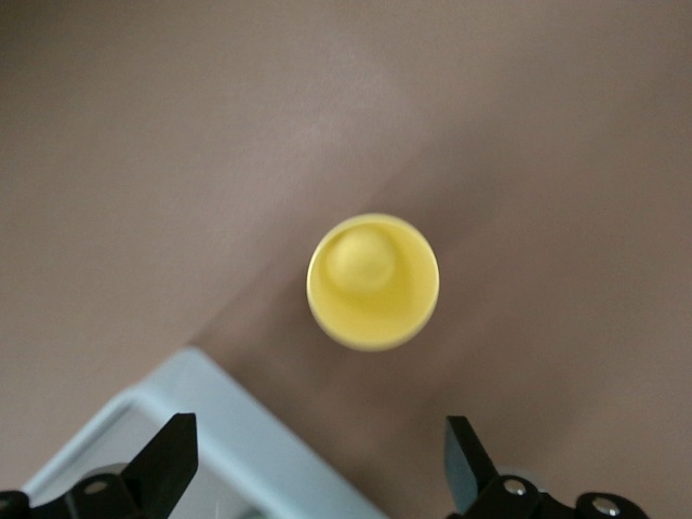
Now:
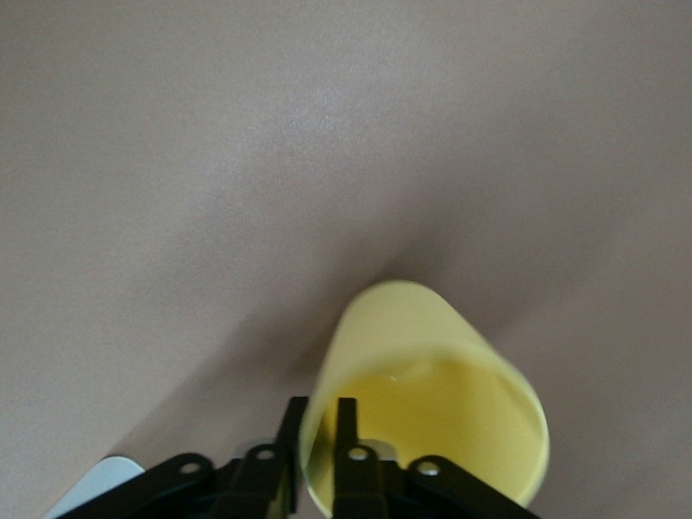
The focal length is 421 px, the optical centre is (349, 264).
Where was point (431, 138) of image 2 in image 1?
[390, 142]
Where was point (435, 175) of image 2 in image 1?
[392, 165]
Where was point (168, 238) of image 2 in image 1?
[226, 203]
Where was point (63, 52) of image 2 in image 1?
[168, 90]
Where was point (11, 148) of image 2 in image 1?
[134, 147]
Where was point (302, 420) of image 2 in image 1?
on the gripper
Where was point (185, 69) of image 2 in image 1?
[239, 100]
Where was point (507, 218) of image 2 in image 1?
[438, 193]
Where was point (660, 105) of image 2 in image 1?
[534, 123]
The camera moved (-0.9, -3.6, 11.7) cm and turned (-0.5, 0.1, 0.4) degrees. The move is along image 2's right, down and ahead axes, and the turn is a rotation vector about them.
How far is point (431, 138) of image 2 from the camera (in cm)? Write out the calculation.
Same point in image 1: (390, 142)
Lens distortion: small
Without the rotation = (390, 142) rotated by (0.5, -0.1, -0.4) degrees = (388, 138)
Shift in x = 388 - 431 = -43 px
Pixels from centre = 388 - 349 = 39 px
Depth = (focal length · move right - pixels from centre · move ahead) / shift = (421 · (-0.9) - 39 · 11.7) / (-43) = (-378.9 - 456.3) / (-43) = -835.2 / (-43) = 19.4 cm
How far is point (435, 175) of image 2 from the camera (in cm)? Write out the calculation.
Same point in image 1: (392, 165)
Lens distortion: small
Without the rotation = (392, 165) rotated by (0.5, -0.1, -0.4) degrees = (391, 161)
Shift in x = 391 - 435 = -44 px
Pixels from centre = 391 - 349 = 42 px
Depth = (focal length · move right - pixels from centre · move ahead) / shift = (421 · (-0.9) - 42 · 11.7) / (-44) = (-378.9 - 491.4) / (-44) = -870.3 / (-44) = 19.8 cm
